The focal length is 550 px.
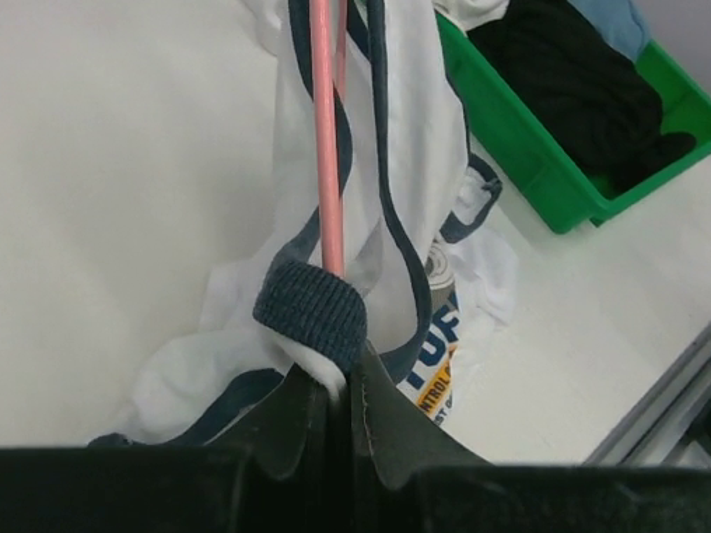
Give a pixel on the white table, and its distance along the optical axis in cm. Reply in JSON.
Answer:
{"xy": [49, 158], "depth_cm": 35.7}

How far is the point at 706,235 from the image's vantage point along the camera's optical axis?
55.4cm

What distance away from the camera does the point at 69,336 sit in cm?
30.8

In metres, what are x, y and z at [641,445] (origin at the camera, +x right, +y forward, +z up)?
(0.213, 0.407, -0.133)

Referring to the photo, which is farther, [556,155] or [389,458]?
[556,155]

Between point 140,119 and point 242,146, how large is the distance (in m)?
0.08

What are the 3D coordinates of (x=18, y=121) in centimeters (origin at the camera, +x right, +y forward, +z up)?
(-22.8, 36.2, 9.9)

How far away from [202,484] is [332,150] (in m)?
0.10

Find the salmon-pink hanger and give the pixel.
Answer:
(329, 158)

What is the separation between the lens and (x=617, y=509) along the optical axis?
31mm

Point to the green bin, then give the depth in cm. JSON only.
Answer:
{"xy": [517, 137], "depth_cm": 46.3}

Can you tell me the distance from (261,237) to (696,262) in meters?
0.42

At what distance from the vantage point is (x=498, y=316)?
0.42m

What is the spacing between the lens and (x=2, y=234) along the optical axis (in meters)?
0.32

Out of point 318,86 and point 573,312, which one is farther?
point 573,312

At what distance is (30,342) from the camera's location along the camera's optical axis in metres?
0.30

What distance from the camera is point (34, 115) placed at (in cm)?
36.8

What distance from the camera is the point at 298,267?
11.6cm

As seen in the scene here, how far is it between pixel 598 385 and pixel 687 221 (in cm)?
24.2

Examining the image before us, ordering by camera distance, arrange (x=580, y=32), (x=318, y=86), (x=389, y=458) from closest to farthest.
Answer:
(x=389, y=458) → (x=318, y=86) → (x=580, y=32)
